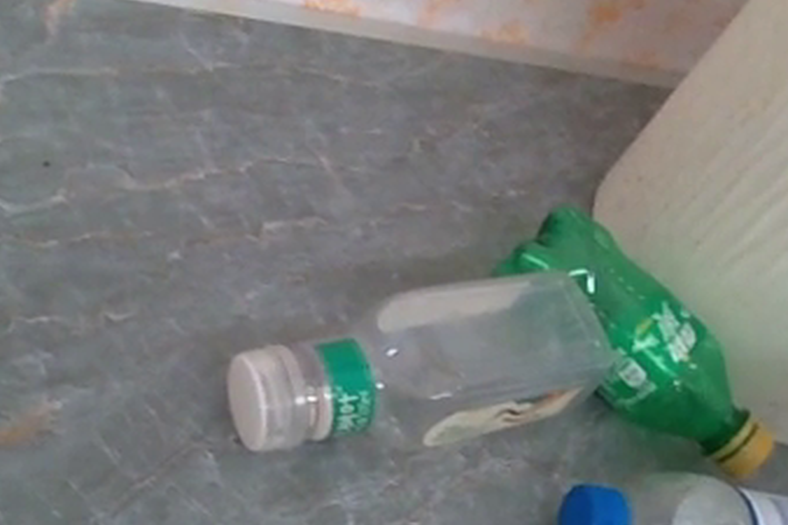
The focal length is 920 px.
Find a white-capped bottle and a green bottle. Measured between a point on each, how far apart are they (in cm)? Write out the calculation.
White-capped bottle: pixel (453, 362), depth ≈ 37.8 cm
Green bottle: pixel (670, 386), depth ≈ 44.1 cm
Difference in the image plane ≈ 11.0 cm
Depth difference = 44.1 - 37.8 = 6.3 cm
Total distance = √(difference in the image plane² + depth difference²) = √(11.0² + 6.3²) = 12.7 cm
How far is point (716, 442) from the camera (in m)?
0.456
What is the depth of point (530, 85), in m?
0.624
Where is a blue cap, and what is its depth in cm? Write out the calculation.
Position in the image: (593, 509)
Opposite edges: (558, 522), (630, 522)
Size in the image = 630 - 558 = 72 px
Physical size ≈ 3.1 cm
Distance = focal length × physical size / size in the image = 920 × 3.1 / 72 = 39.6 cm
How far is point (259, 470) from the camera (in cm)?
36.8
